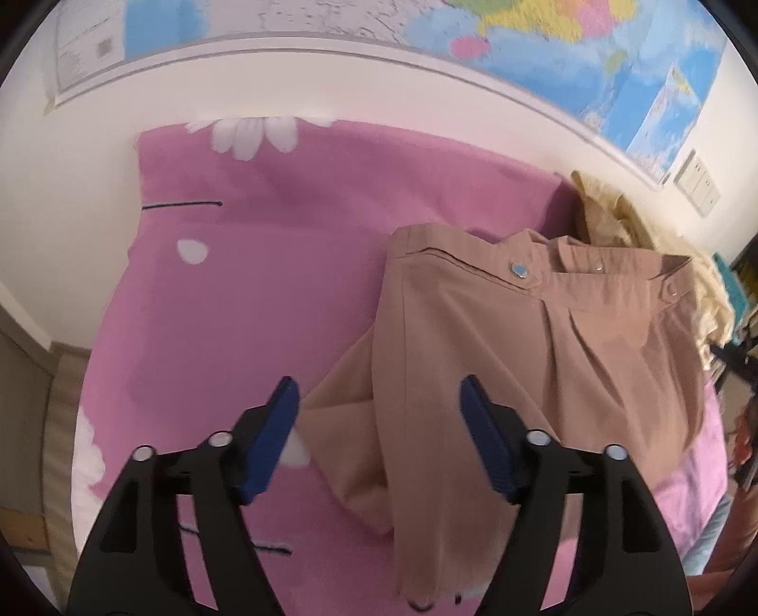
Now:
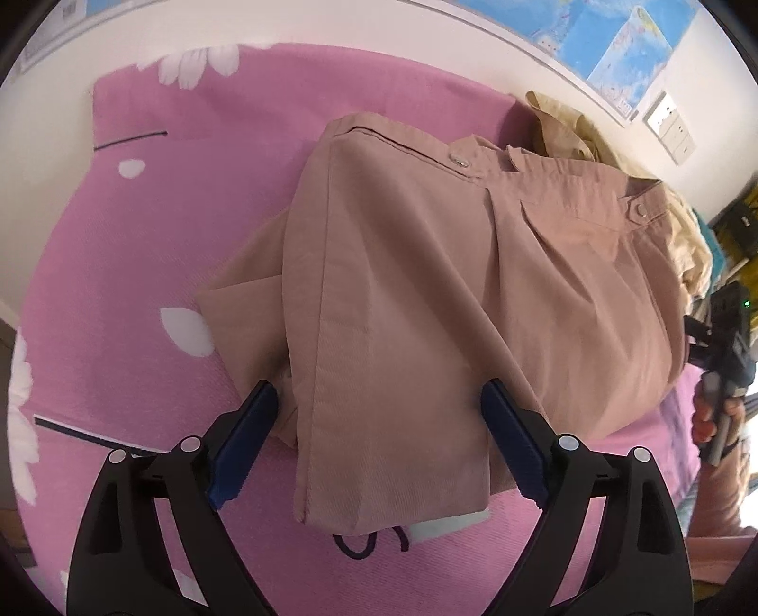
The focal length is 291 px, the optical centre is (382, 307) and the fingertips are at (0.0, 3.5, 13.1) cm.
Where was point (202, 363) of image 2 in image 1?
[300, 473]
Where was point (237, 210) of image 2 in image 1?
[317, 321]
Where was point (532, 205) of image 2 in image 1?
[580, 312]
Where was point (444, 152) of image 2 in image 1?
[506, 266]
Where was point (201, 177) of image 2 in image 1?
[274, 275]
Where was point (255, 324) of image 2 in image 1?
[352, 443]
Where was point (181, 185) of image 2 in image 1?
[254, 283]
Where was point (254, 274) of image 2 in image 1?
[346, 397]
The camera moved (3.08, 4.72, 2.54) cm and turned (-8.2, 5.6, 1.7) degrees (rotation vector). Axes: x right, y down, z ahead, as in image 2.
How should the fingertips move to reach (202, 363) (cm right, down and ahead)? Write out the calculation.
Same point in image 1: (300, 473)
Lens distortion: too large to triangulate
Depth: about 12.2 cm
Right of the camera: about -8.9 cm
Down from the camera: about 2.8 cm
From the fingertips = (right, down, depth) - fingertips = (-8.9, 2.8, 12.2) - (0.0, 3.5, 13.1) = (-8.9, -0.7, -0.9) cm
Is that point where the fingertips would close? no
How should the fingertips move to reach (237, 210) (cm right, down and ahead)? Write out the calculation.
Same point in image 1: (317, 321)
Lens distortion: too large to triangulate
Depth: about 16.6 cm
Right of the camera: about -9.5 cm
Down from the camera: about -6.4 cm
From the fingertips = (right, down, depth) - fingertips = (-9.5, -6.4, 16.6) - (0.0, 3.5, 13.1) = (-9.5, -9.9, 3.5) cm
Is that point where the fingertips would close? no
